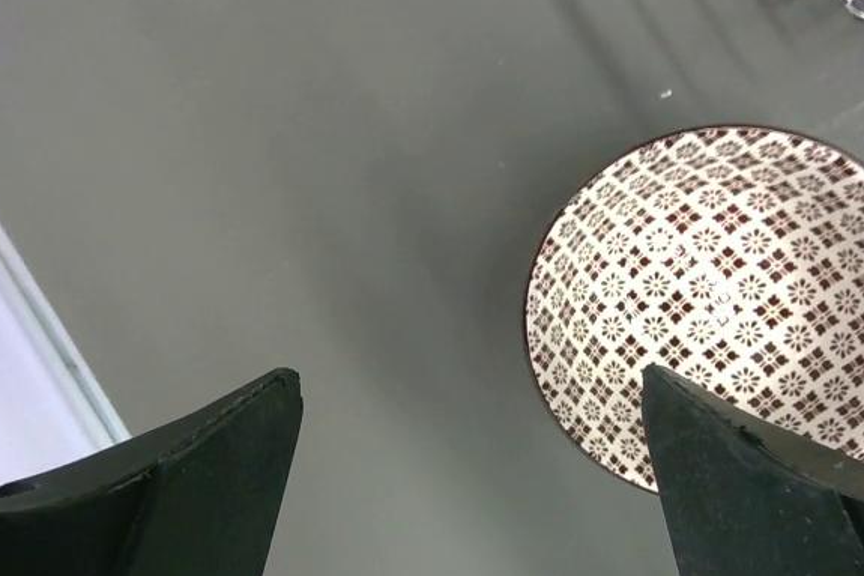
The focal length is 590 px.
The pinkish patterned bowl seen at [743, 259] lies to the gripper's right.
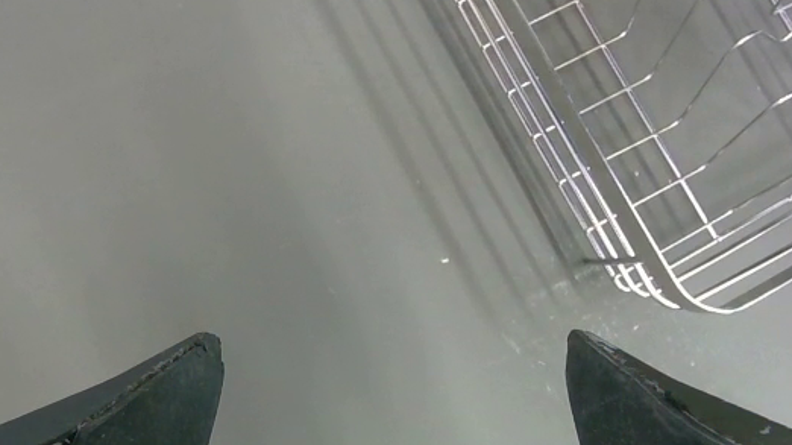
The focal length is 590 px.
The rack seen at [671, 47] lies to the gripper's right.
